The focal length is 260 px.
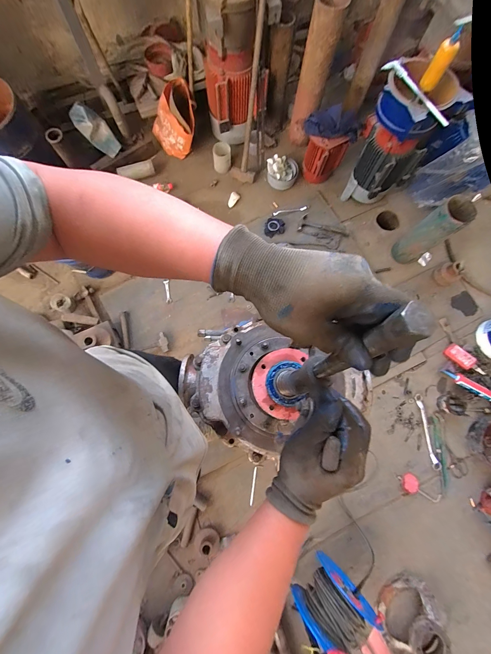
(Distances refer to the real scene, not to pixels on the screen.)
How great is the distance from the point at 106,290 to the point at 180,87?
4.028 ft

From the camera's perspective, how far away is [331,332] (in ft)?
0.723

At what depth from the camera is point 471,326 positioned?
153.6cm

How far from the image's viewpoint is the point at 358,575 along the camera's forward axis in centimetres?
118.3

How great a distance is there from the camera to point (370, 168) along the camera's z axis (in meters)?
1.509

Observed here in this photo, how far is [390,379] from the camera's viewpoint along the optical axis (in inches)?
56.94

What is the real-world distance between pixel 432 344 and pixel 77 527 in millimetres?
1761

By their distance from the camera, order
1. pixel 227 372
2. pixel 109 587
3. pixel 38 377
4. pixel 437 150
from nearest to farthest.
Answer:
pixel 109 587
pixel 38 377
pixel 227 372
pixel 437 150

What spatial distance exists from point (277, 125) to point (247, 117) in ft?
1.077

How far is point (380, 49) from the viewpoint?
1.534 meters

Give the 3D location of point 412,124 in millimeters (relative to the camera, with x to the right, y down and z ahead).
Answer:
(762, -926, 1207)

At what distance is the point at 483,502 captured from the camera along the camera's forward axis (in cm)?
125.4

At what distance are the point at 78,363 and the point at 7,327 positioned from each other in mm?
85

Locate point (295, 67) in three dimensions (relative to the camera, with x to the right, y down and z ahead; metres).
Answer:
(0.354, -1.844, 1.873)

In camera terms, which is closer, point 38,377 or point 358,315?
point 358,315

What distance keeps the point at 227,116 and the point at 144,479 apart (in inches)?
74.75

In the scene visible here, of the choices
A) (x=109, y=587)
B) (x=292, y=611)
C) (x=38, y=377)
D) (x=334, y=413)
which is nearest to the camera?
(x=109, y=587)

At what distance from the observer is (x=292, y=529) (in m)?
0.311

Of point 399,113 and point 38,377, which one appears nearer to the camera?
point 38,377

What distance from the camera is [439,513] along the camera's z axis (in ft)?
4.207

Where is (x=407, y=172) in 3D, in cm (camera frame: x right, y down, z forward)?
(94.0, -89.9, 153.4)

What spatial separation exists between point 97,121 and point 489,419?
8.791 ft

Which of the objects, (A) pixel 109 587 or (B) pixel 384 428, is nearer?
(A) pixel 109 587
